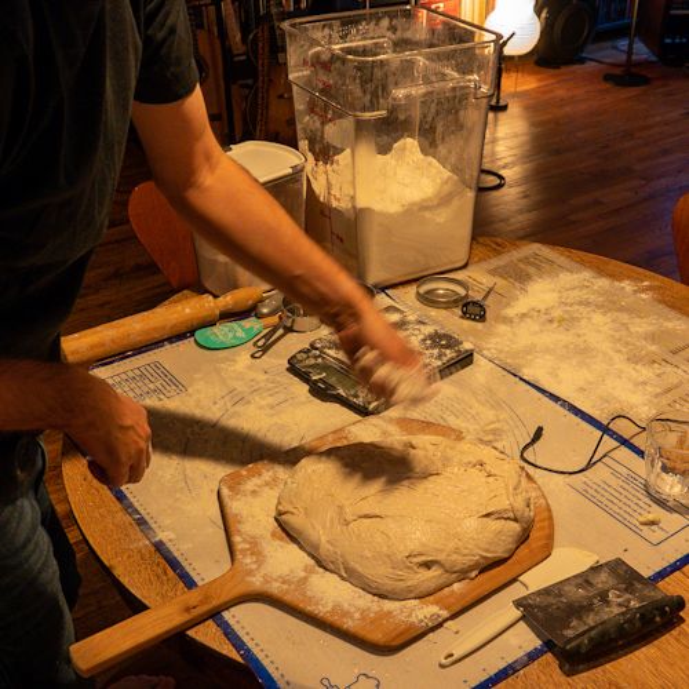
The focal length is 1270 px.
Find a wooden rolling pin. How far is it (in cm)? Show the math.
Pixel: (155, 325)
Edge pixels: (62, 353), (262, 292)
Span in pixels = √((262 − 62)² + (353 − 292)²) = 209 px
True span ≈ 28.5 cm
Distance from the camera = focal length × true span ÷ span in pixels = 1270 × 28.5 ÷ 209 = 173.2 cm
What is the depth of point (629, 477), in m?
1.443
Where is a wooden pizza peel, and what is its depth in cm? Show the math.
Pixel: (294, 595)
Edge pixels: (70, 649), (550, 513)
Span in pixels = √((550 − 70)² + (649 − 513)²) = 499 px
True span ≈ 50.0 cm
Distance from the camera = focal length × true span ÷ span in pixels = 1270 × 50.0 ÷ 499 = 127.3 cm
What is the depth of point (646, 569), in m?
1.324
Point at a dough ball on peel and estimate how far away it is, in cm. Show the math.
Pixel: (408, 513)
Edge pixels: (276, 516), (532, 510)
Span in pixels = √((532 − 276)² + (516 − 510)²) = 256 px
True span ≈ 27.1 cm
Distance from the camera = focal length × true span ÷ span in pixels = 1270 × 27.1 ÷ 256 = 134.4 cm
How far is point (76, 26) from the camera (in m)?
1.168
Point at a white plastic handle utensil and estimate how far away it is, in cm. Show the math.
Pixel: (510, 613)
Edge pixels: (440, 666), (586, 550)
Span in pixels = √((586 − 440)² + (666 − 550)²) = 186 px
True span ≈ 19.2 cm
Distance from the camera = focal length × true span ÷ span in pixels = 1270 × 19.2 ÷ 186 = 131.1 cm
